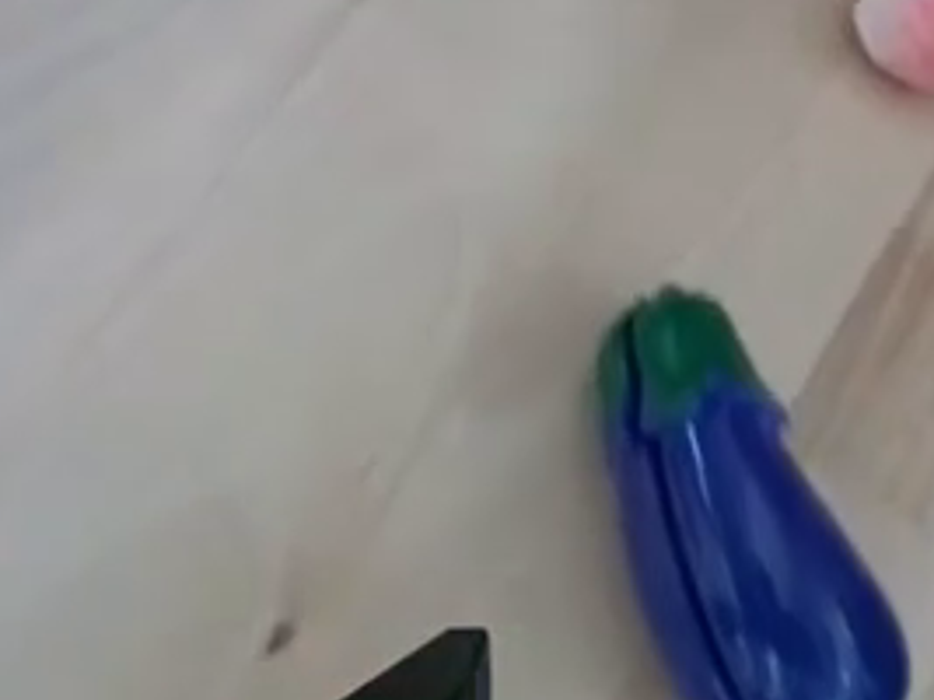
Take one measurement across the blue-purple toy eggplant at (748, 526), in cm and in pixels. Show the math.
True span ≈ 2.9 cm
Edge pixels: (639, 588), (813, 491)
Span in pixels = sqrt((813 - 639)^2 + (588 - 491)^2) = 199 px
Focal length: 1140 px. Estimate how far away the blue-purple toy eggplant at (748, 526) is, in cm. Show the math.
Distance = focal length * true span / span in pixels = 1140 * 2.9 / 199 = 16.6 cm
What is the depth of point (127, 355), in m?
0.158
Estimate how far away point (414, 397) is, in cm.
17.1
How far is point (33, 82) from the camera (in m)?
0.156
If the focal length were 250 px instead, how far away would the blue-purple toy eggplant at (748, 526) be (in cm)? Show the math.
Distance = focal length * true span / span in pixels = 250 * 2.9 / 199 = 3.6 cm
